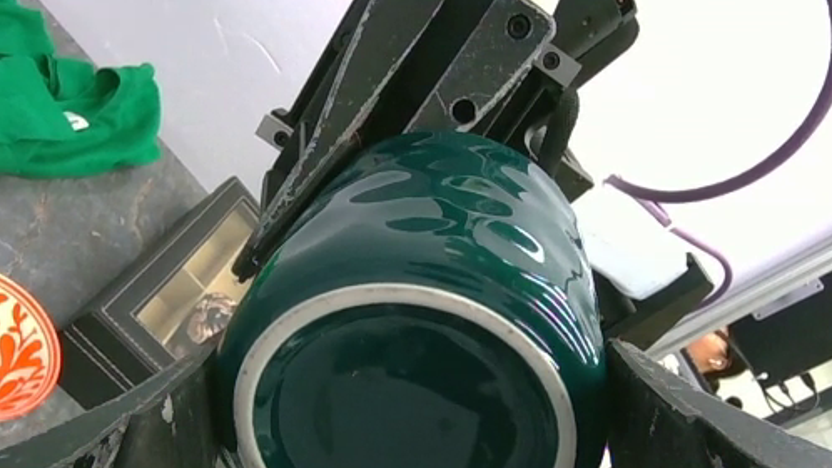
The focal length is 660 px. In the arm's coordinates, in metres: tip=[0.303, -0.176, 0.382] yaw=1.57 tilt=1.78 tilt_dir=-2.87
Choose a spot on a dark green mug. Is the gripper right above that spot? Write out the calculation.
Dark green mug: at (411, 355)
Spot straight below the gripper: (416, 356)
Offset right in the image ~ -0.015 m
Offset up in the image ~ -0.023 m
Image right, in the arm's axes = (cos(yaw), sin(yaw)) = (cos(1.57), sin(1.57)) = (0.001, 1.000)
Image up, in the arm's axes = (-sin(yaw), cos(yaw)) = (-1.000, 0.001)
Move = offset right * image right + offset up * image up = -0.015 * (0.001, 1.000) + (-0.023) * (-1.000, 0.001) = (0.023, -0.015) m
Goal = tip + move = (0.303, -0.176) + (0.023, -0.015) = (0.326, -0.191) m
Length of the move = sqrt(0.023**2 + (-0.015)**2) = 0.027 m
Lined up (within 0.02 m)? 0.027 >= 0.02, so no
